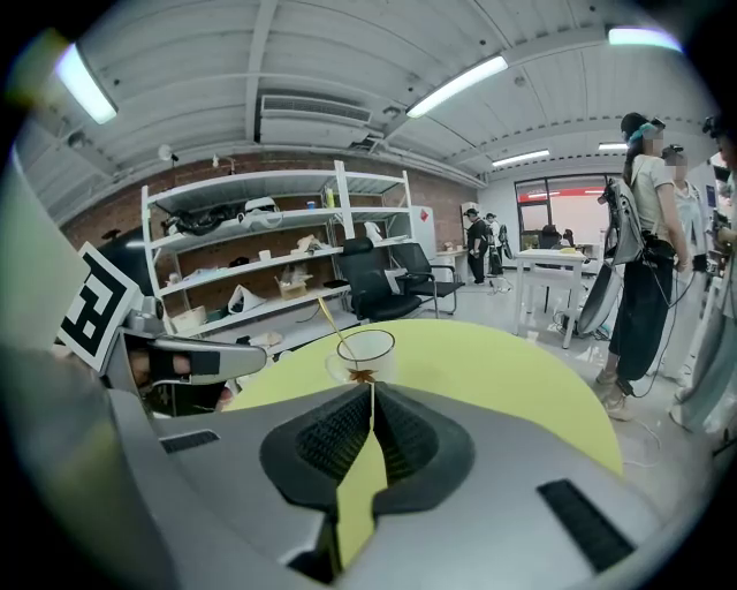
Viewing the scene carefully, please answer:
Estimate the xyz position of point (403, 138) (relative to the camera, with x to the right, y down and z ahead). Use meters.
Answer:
(0.588, -2.998, 2.634)

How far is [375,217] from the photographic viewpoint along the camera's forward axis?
8.617 ft

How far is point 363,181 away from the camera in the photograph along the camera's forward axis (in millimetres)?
2099

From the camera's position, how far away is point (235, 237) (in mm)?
1800

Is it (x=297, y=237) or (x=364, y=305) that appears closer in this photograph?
(x=364, y=305)

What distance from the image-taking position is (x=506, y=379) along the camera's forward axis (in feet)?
0.85

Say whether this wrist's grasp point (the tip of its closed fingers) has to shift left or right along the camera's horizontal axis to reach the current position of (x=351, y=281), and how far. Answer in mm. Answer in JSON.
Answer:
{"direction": "left", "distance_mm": 210}

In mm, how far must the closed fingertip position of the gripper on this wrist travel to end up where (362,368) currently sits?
109

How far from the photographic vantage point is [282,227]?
1.99 meters

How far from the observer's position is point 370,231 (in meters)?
2.21

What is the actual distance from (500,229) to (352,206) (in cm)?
405.5

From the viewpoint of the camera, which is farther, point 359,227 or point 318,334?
point 359,227

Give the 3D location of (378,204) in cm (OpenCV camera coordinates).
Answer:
(9.9, -160.9, 284.5)

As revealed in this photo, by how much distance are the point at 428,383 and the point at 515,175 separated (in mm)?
6663

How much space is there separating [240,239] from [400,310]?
213.0 centimetres

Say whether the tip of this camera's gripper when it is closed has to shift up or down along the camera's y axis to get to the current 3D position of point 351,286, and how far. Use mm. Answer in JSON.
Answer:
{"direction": "up", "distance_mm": 161}

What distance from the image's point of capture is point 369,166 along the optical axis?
2.67 meters

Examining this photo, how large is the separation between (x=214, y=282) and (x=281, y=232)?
108.7 centimetres

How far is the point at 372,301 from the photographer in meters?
1.83

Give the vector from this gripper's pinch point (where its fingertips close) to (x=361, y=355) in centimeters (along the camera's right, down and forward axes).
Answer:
(-1.1, 4.0, 16.3)

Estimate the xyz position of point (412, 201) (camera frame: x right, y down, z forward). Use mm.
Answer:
(839, -1998, 3343)

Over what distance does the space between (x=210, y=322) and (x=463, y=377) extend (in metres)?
2.03

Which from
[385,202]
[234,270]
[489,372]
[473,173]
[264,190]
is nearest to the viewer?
[489,372]

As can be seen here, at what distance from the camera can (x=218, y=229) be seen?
1253mm

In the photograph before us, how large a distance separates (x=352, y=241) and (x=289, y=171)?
1.02 m

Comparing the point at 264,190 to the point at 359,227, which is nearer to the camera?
the point at 264,190

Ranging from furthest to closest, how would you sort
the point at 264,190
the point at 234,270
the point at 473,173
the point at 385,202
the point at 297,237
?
the point at 473,173 > the point at 385,202 > the point at 297,237 > the point at 264,190 > the point at 234,270
